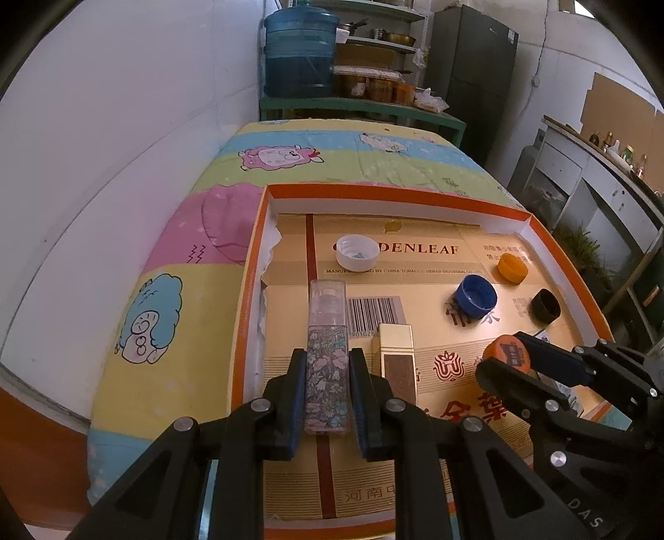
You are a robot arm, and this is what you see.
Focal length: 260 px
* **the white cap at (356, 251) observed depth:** 17.9 centimeters
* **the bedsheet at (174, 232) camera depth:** 20.4 centimeters
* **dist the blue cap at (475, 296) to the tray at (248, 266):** 15.3 centimeters
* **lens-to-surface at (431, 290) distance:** 17.0 centimeters
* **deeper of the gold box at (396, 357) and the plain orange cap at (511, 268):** The plain orange cap
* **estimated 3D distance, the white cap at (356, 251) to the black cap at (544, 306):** 16.6 centimeters
